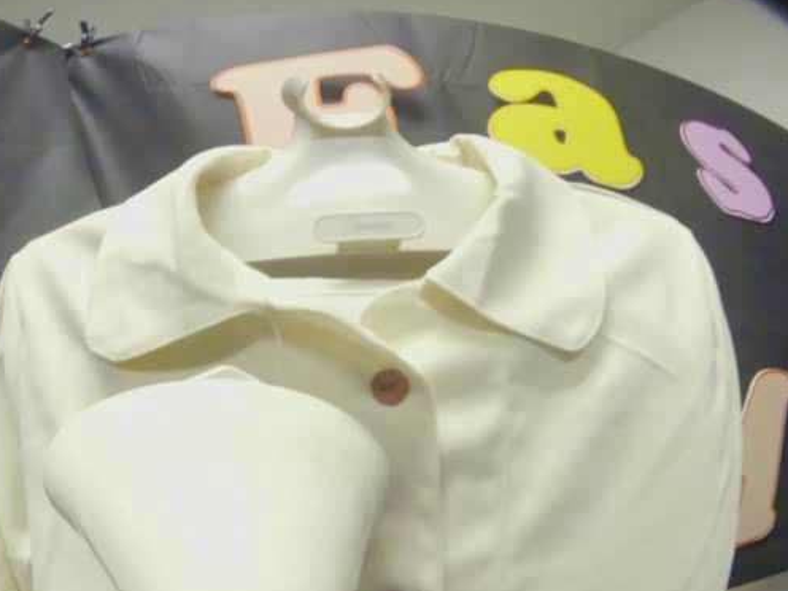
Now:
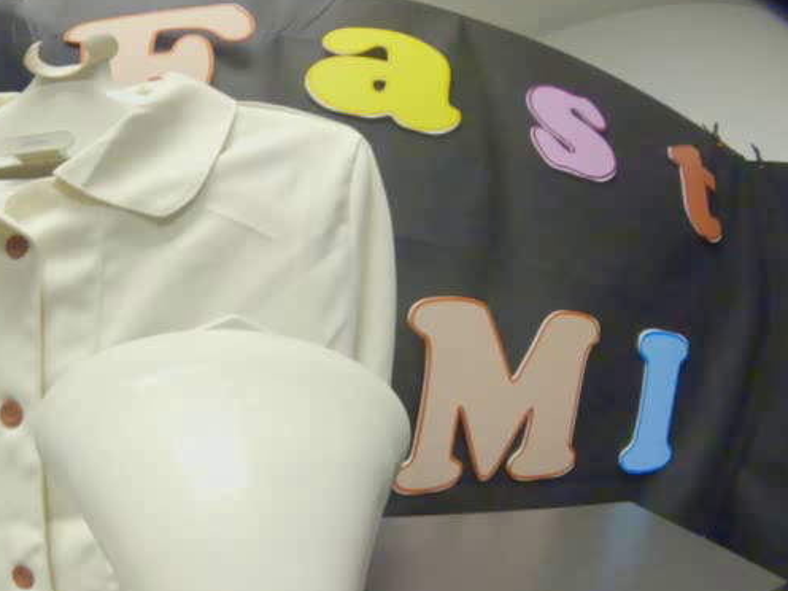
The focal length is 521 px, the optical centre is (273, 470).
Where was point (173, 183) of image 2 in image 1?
[577, 304]
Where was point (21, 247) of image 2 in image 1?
[399, 386]
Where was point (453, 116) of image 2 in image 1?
[636, 167]
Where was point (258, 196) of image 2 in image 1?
[651, 320]
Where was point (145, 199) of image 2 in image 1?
[552, 326]
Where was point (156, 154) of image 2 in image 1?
[536, 258]
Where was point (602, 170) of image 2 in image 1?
[764, 210]
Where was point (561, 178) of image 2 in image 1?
[735, 223]
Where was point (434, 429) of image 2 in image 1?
hidden
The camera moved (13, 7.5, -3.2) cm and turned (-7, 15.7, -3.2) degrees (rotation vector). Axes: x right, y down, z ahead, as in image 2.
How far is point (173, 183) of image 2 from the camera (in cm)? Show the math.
Match in image 1: (577, 304)
Lens distortion: too large to triangulate
Depth by eye ~ 23.1 cm
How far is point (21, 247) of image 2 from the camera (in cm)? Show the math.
Match in image 1: (399, 386)
Lens distortion: too large to triangulate
Depth by eye ~ 22.5 cm
